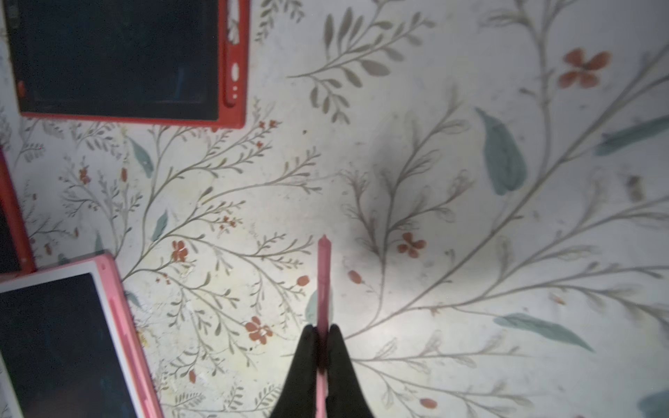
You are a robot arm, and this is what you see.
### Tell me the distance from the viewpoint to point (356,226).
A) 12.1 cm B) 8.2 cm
A

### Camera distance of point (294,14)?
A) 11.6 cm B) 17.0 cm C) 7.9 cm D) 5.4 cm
A

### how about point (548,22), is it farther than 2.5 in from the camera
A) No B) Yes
B

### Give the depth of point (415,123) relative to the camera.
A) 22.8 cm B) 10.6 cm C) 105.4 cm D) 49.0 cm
B

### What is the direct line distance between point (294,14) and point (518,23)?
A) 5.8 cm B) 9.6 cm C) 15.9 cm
B

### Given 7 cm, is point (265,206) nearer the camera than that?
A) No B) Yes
A

